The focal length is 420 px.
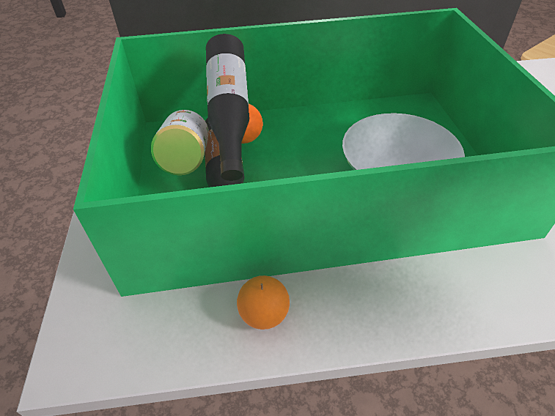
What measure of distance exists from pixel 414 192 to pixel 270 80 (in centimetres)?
41.3

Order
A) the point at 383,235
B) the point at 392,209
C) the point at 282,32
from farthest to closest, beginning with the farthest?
1. the point at 282,32
2. the point at 383,235
3. the point at 392,209

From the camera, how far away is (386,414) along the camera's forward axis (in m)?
1.253

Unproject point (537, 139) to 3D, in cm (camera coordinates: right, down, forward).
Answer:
(36.2, -9.6, 58.6)

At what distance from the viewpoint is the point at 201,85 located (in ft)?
2.557

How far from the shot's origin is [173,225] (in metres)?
0.472

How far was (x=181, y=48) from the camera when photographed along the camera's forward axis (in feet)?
2.374

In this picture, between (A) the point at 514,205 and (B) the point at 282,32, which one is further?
(B) the point at 282,32

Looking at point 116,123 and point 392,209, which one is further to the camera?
point 116,123

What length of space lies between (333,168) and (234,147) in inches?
8.39

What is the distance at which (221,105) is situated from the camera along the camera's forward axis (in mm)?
581

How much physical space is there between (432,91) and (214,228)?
0.604 m

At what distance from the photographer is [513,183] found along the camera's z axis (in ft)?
1.667

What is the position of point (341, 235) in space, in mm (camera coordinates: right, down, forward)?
(81, 35, 531)

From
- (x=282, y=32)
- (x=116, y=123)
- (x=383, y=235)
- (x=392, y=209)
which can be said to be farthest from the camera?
(x=282, y=32)

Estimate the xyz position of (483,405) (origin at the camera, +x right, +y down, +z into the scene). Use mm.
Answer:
(619, 593, 1266)

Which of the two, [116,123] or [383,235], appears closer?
[383,235]

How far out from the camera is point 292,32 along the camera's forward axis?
733 millimetres

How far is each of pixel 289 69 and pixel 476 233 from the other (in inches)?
17.25

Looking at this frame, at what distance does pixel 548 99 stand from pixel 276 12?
0.749 metres

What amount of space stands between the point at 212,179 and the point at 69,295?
0.826 feet

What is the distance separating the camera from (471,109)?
28.94 inches

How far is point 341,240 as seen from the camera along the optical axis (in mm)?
539
